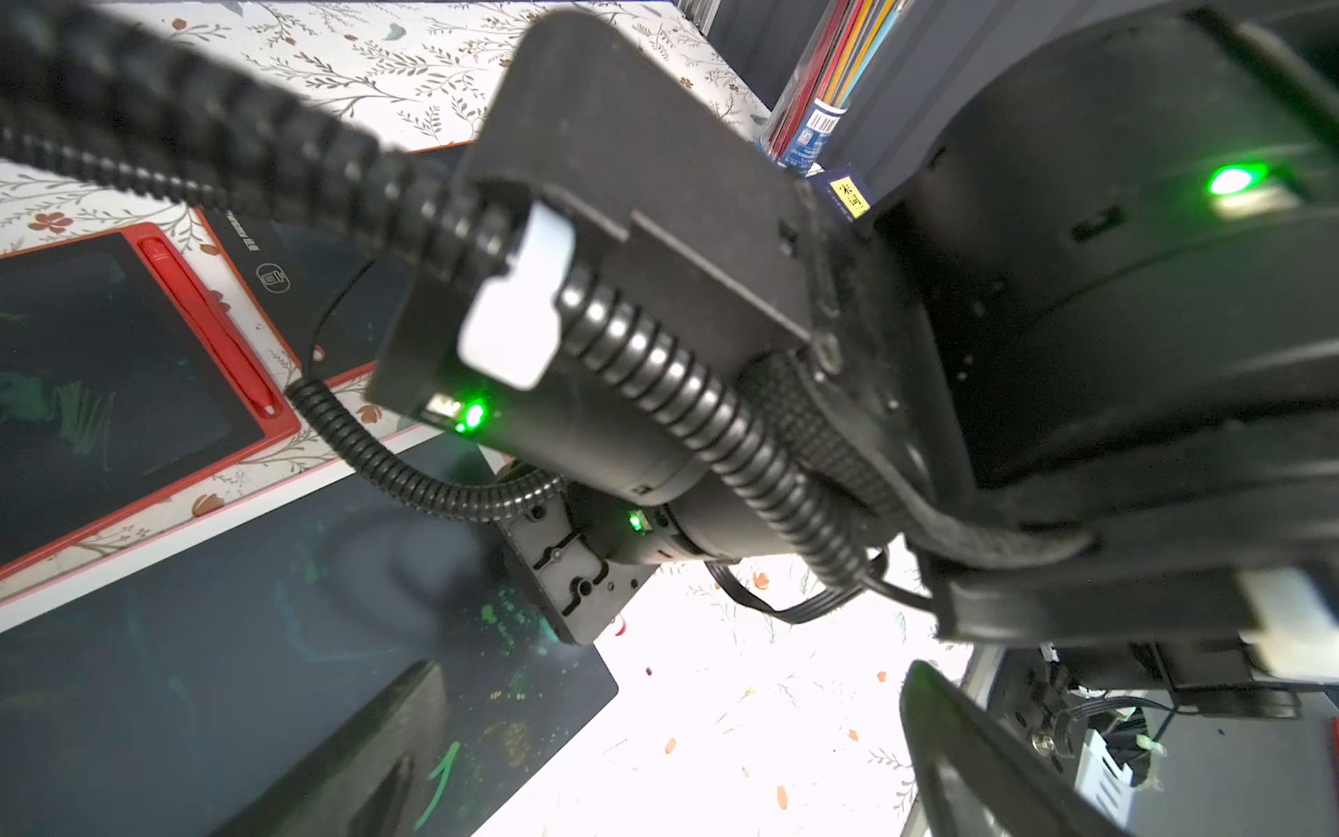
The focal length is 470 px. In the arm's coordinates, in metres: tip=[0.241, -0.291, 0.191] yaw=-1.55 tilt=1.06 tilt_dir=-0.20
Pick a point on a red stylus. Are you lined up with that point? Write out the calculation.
Red stylus: at (155, 251)
Spot straight below the gripper: (545, 707)
Error right in the picture ≈ -0.231 m
Error up in the picture ≈ 0.195 m
Picture right, in the arm's axes = (cos(yaw), sin(yaw)) = (cos(-1.55), sin(-1.55)) = (0.021, -1.000)
Picture up, in the arm's axes = (-sin(yaw), cos(yaw)) = (1.000, 0.021)
Move = error right × picture right + error up × picture up = -0.231 × (0.021, -1.000) + 0.195 × (1.000, 0.021) = (0.190, 0.235) m
Goal = tip + move = (0.241, -0.291) + (0.190, 0.235) = (0.431, -0.056) m
Distance to move = √(0.190² + 0.235²) = 0.302 m
Lined up (within 0.02 m)? 0.302 ≥ 0.02, so no
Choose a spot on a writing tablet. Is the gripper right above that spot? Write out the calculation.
Writing tablet: at (141, 396)
Spot straight below the gripper: (545, 707)
Error right in the picture ≈ -0.205 m
Error up in the picture ≈ 0.118 m
Picture right, in the arm's axes = (cos(yaw), sin(yaw)) = (cos(-1.55), sin(-1.55)) = (0.021, -1.000)
Picture up, in the arm's axes = (-sin(yaw), cos(yaw)) = (1.000, 0.021)
Move = error right × picture right + error up × picture up = -0.205 × (0.021, -1.000) + 0.118 × (1.000, 0.021) = (0.114, 0.207) m
Goal = tip + move = (0.241, -0.291) + (0.114, 0.207) = (0.355, -0.084) m
Distance to move = √(0.114² + 0.207²) = 0.236 m
Lined up (within 0.02 m)? 0.236 ≥ 0.02, so no
